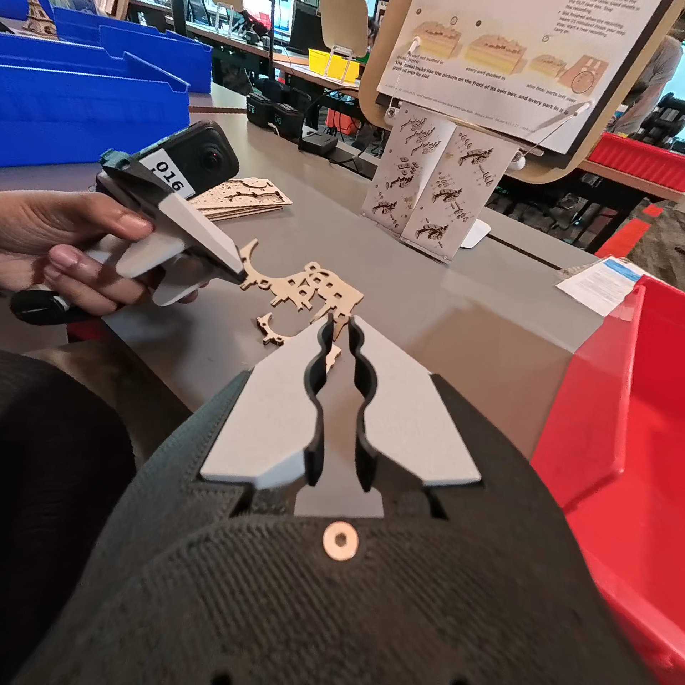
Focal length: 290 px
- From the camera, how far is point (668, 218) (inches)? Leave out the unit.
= 183.3
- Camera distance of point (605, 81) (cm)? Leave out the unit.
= 34.7
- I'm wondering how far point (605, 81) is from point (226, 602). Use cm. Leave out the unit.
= 57.3
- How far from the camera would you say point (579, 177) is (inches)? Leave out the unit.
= 58.2
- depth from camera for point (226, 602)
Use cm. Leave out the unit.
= 4.3
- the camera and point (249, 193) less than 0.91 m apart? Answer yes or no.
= Yes
